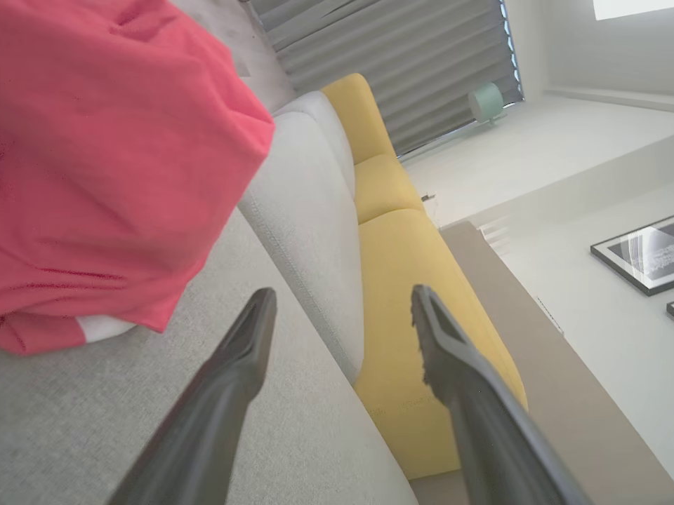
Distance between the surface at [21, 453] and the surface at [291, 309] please roughly 32cm
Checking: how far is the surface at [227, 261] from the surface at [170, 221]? roughly 21cm
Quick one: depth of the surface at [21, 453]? roughly 14cm
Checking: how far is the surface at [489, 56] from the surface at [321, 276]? roughly 361cm
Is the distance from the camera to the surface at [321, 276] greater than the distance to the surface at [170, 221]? yes
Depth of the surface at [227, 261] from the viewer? roughly 34cm
